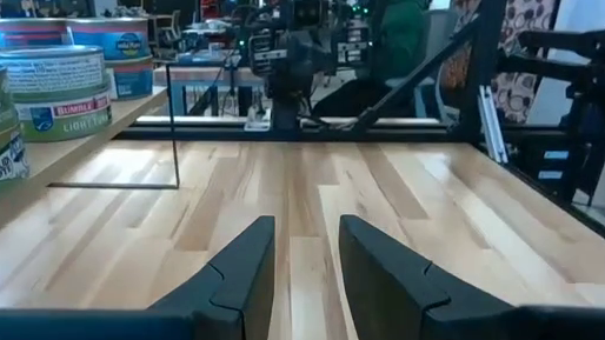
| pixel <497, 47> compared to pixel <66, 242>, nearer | Pixel <66, 242> |
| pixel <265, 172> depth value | 60.6 cm |
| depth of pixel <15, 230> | 42.4 cm |
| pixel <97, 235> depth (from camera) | 42.2 cm |
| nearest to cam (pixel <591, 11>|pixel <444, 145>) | Pixel <444, 145> |
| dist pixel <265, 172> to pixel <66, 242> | 29.6 cm |
